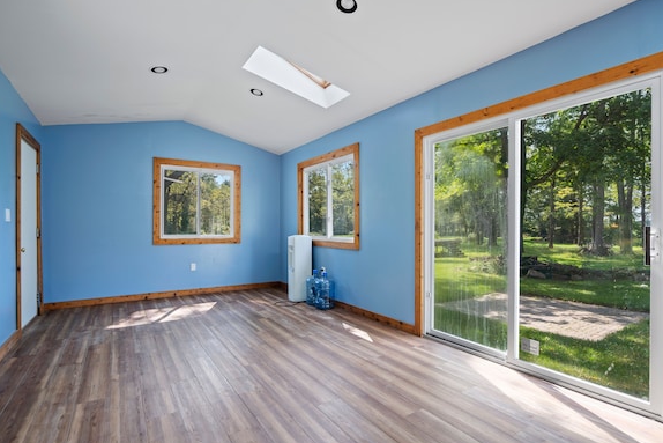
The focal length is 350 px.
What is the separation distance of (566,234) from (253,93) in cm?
351

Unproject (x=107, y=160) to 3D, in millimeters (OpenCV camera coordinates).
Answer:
(-3204, -877, 4996)

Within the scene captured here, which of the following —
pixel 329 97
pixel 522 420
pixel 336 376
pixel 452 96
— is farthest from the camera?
pixel 329 97

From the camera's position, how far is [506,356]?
2.79 m

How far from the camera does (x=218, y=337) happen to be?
3.52m

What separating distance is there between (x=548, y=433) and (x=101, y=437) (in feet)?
7.88

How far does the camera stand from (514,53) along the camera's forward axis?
271 centimetres

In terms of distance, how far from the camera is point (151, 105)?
181 inches

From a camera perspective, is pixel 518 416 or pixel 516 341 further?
pixel 516 341

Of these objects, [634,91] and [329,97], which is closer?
[634,91]

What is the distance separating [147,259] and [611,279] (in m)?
5.48

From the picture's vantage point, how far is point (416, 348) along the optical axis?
3.17 meters

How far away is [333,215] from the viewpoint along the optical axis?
16.9ft

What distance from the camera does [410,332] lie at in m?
3.61

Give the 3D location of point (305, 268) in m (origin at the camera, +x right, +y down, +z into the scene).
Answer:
(-0.39, 0.72, 5.25)

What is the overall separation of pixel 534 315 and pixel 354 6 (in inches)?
104

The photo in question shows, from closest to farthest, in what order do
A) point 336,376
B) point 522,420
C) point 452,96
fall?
point 522,420
point 336,376
point 452,96

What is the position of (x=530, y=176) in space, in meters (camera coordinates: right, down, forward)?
(1.53, -0.35, 2.68)

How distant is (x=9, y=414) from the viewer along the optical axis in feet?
6.80

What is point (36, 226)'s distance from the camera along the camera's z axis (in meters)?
4.37

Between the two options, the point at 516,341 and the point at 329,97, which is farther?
the point at 329,97

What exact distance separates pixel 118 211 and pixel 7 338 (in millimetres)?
2275

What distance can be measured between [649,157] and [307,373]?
265 centimetres
